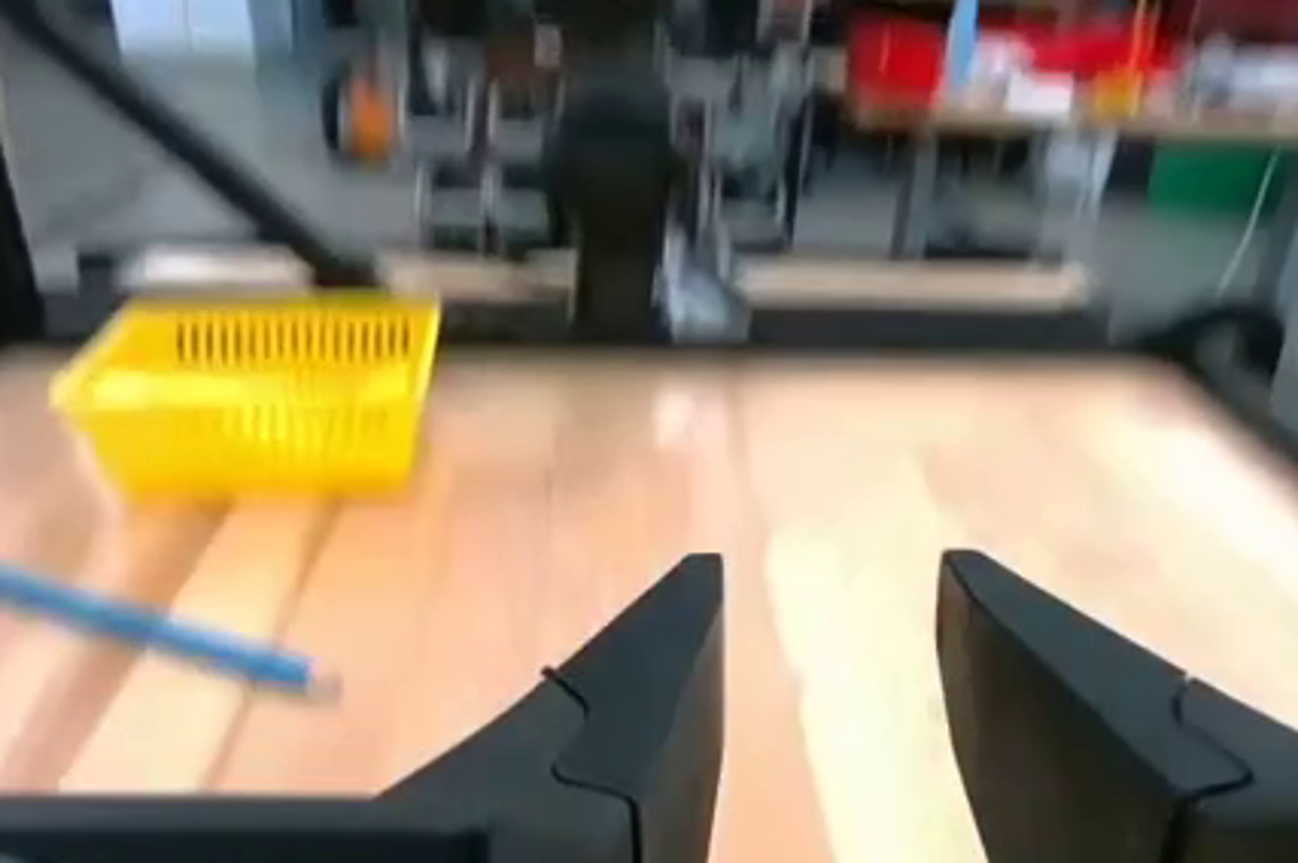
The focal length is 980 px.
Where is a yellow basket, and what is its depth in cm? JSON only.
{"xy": [238, 399], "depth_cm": 42.5}
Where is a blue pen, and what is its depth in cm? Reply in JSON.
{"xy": [4, 584], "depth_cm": 37.7}
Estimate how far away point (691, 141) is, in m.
0.579
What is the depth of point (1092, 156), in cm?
479.8
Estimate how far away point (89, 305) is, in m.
0.596
